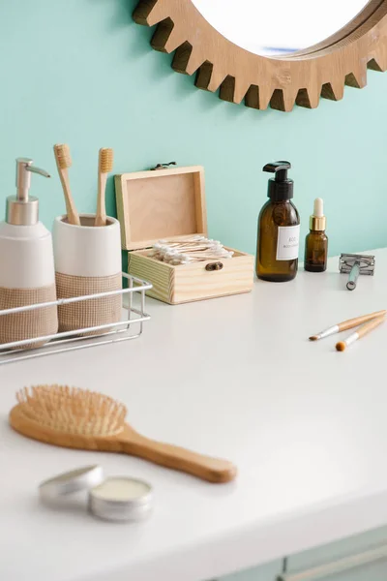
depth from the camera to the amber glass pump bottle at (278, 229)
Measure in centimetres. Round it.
Close to 154 cm.

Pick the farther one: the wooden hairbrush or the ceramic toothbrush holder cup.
That would be the ceramic toothbrush holder cup.

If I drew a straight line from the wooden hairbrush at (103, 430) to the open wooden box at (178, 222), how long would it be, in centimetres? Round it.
Looks like 53 cm.

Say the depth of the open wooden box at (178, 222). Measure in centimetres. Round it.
The camera is 159 cm from the open wooden box at (178, 222).

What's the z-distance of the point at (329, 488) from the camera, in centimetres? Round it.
It's roughly 106 cm from the lens.

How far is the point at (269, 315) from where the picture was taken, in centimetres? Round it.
It's roughly 144 cm from the lens.

